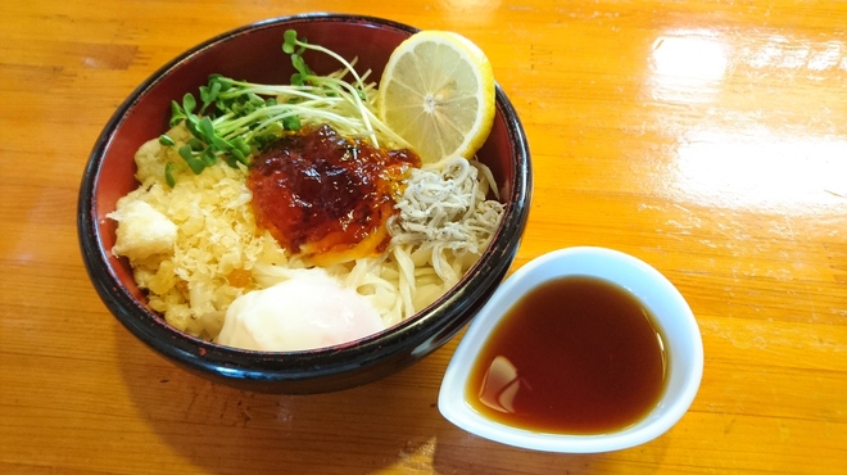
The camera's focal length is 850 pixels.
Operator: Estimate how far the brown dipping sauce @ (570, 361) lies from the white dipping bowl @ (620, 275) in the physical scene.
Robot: 4.6 cm
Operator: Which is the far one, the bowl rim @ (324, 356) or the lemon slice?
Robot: Looks like the lemon slice.
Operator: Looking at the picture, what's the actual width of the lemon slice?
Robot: Approximately 5.8 cm.
